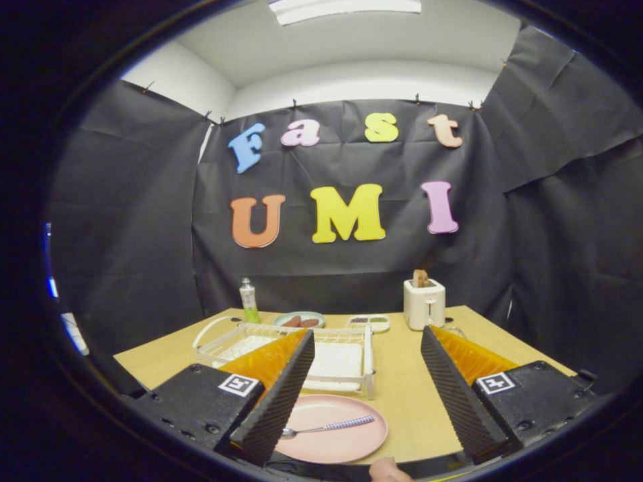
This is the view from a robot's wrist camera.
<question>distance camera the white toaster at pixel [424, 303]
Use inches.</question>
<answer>24.0</answer>
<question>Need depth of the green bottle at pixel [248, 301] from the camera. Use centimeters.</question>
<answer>79.7</answer>
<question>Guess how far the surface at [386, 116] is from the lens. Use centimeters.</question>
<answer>106.2</answer>
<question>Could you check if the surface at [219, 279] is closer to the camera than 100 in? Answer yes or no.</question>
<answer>Yes</answer>
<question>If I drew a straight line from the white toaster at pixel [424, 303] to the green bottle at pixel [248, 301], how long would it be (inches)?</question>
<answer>25.5</answer>
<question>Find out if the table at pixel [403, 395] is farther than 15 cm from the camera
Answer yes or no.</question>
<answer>Yes</answer>
